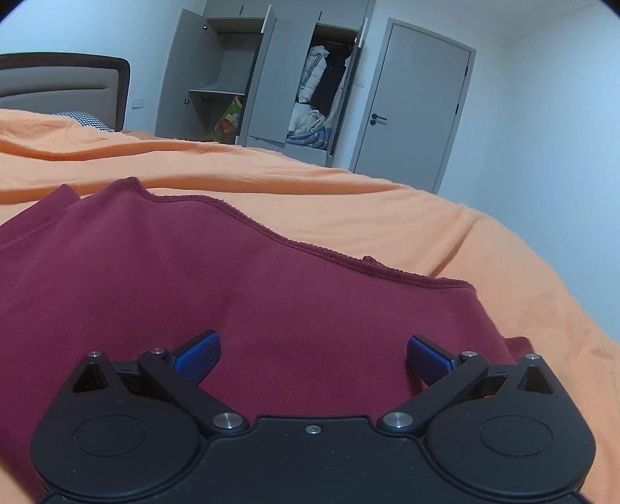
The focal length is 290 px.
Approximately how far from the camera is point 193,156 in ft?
1.780

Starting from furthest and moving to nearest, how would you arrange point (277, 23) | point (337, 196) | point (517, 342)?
point (277, 23), point (337, 196), point (517, 342)

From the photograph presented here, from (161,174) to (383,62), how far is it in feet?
8.882

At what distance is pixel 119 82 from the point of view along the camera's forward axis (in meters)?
1.395

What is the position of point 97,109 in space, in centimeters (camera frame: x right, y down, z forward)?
(-143.5, -103.9, 129.9)

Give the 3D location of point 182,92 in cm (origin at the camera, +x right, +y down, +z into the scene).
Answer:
(-139.9, -184.4, 243.8)

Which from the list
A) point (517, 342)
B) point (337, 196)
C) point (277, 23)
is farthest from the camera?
point (277, 23)

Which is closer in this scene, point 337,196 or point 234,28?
point 337,196

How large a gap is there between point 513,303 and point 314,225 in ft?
0.877

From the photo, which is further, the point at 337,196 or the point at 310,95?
the point at 310,95

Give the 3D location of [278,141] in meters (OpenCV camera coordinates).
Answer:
(-0.351, -1.217, 2.617)

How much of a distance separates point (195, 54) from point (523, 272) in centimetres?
341.4

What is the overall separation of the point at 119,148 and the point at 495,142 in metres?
2.869

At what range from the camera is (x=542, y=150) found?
1.467 meters

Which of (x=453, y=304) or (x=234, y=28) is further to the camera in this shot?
(x=234, y=28)

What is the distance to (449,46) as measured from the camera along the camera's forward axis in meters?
1.974

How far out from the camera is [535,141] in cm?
155.1

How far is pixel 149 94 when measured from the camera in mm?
2002

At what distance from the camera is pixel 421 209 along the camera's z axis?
54.5 cm

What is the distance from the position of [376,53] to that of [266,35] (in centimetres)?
103.5

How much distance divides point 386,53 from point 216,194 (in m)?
2.727

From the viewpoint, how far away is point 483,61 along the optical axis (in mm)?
1957

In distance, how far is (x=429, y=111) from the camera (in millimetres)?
2331
